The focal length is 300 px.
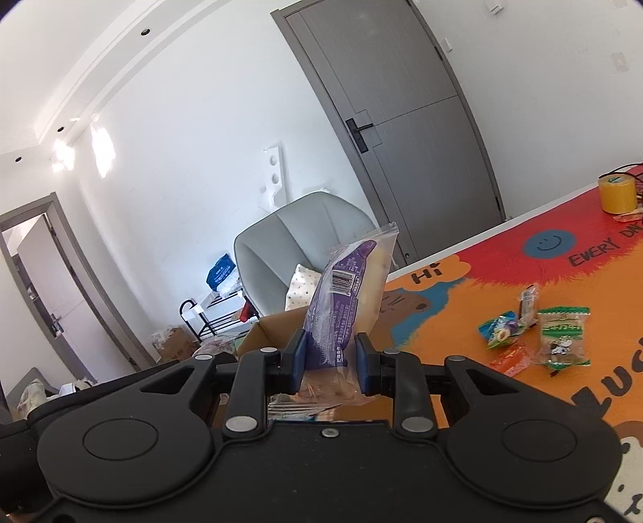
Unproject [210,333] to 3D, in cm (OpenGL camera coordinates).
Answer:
(-100.7, -57.3, -233.7)

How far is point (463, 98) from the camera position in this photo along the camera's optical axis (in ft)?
5.071

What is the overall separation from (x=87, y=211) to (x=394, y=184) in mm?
2611

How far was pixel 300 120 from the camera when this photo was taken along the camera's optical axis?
1707 mm

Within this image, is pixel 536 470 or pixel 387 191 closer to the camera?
pixel 536 470

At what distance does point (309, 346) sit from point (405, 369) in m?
0.057

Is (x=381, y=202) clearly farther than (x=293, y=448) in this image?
Yes

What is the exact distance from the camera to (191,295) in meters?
2.265

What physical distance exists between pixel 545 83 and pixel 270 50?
158.2 cm

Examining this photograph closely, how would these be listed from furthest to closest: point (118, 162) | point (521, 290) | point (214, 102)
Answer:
point (118, 162)
point (214, 102)
point (521, 290)

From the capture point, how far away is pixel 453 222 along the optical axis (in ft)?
6.177

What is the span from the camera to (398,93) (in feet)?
5.238

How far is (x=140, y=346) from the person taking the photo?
231.8cm

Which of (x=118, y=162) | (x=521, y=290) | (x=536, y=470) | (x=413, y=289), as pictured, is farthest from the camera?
(x=118, y=162)

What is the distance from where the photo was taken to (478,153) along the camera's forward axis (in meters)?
1.689

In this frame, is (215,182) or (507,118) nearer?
(507,118)

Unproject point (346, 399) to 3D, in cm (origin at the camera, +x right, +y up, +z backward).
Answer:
(0.7, -6.0, -12.5)

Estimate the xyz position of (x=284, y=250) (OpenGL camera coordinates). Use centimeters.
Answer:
(-14.6, 4.9, -95.2)

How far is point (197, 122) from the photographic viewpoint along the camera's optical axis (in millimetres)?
1731

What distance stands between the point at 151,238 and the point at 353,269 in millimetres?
2417

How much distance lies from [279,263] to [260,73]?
141.5 cm

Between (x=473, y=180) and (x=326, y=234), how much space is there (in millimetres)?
1312

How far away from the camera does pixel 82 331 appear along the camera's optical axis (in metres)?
2.180
